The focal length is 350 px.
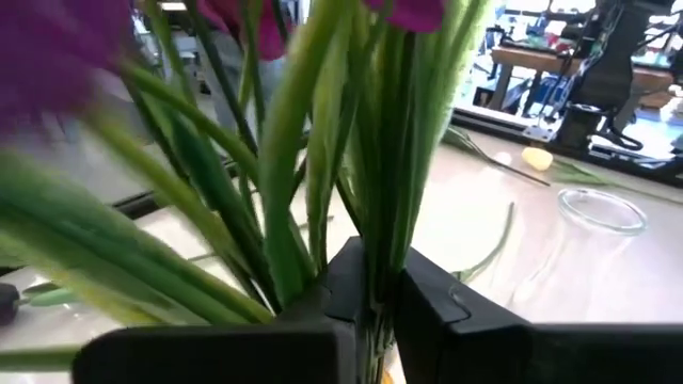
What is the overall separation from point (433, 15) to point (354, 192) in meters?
0.044

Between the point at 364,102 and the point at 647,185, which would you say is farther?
the point at 647,185

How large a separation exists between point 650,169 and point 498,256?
1.266 ft

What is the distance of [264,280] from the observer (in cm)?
10.2

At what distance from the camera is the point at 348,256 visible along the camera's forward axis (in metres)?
0.091

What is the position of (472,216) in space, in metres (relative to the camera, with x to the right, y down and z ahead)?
(0.174, 0.027, 0.470)

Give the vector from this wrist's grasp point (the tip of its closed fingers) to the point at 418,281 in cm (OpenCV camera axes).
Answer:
(0.6, -0.1, -3.4)

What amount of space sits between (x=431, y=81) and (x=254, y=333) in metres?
0.067

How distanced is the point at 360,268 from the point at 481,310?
0.099 feet

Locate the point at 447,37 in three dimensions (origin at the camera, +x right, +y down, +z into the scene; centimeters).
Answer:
(2.3, -3.6, 7.8)

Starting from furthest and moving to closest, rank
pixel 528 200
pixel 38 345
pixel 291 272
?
pixel 528 200 > pixel 38 345 > pixel 291 272

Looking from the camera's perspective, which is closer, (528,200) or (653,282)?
(653,282)

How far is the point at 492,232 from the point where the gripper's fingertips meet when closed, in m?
0.377

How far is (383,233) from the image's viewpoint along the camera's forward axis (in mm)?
89

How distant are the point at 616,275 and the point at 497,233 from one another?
12.9 cm

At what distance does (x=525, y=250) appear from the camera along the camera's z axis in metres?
0.414

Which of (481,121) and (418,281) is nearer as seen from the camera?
(418,281)

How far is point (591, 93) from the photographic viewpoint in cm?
56.6

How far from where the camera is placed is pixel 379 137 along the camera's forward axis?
83mm

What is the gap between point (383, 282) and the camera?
0.092m

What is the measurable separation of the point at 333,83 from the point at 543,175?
1.979 feet

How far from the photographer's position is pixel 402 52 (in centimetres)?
7.6

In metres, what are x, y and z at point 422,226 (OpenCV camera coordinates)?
(0.099, 0.039, 0.445)

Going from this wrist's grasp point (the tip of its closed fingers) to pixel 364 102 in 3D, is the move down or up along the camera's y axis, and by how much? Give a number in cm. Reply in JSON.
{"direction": "up", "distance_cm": 4.1}

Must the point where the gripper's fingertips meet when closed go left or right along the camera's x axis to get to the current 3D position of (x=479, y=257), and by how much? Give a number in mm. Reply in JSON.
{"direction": "right", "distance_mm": 146}

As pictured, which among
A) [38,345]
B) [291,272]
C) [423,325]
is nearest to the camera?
[423,325]

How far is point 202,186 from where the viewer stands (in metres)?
0.096
